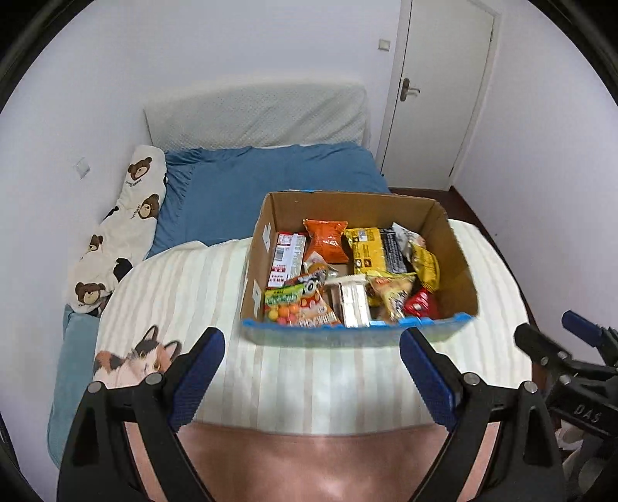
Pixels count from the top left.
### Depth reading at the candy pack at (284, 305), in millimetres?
About 327mm.

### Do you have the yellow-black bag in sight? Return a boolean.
True

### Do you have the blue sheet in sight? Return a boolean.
True

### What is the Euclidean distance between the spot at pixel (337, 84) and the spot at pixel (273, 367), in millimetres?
About 1394mm.

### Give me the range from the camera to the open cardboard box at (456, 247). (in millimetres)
About 307mm.

